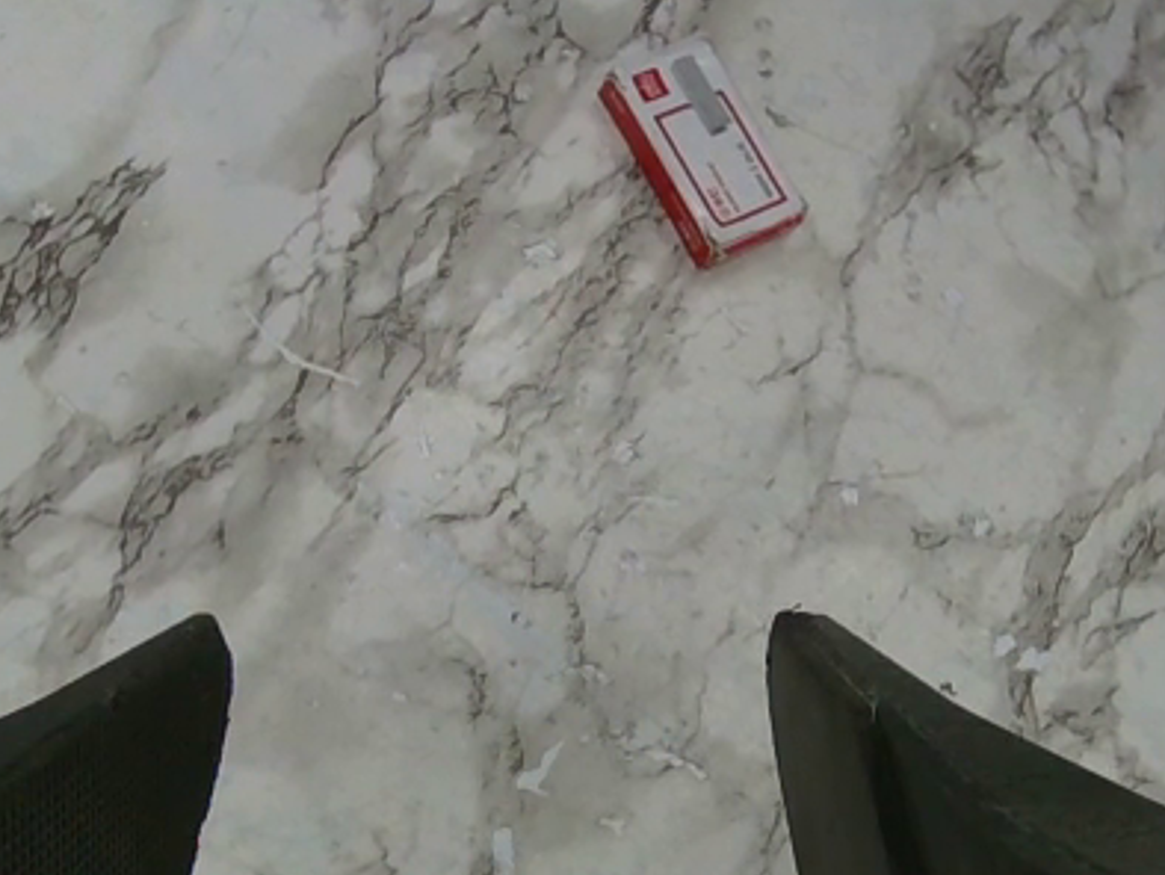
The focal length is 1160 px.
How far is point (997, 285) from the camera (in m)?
0.394
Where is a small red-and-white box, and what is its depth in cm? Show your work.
Pixel: (672, 99)
Opposite edges: (644, 47), (754, 242)
Apparent span = sqrt((754 - 644)^2 + (242 - 47)^2) = 224 px
Real span ≈ 7.3 cm
Depth = focal length * real span / apparent span = 1160 * 7.3 / 224 = 37.8 cm
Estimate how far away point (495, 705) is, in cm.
32.8
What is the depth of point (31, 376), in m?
0.323
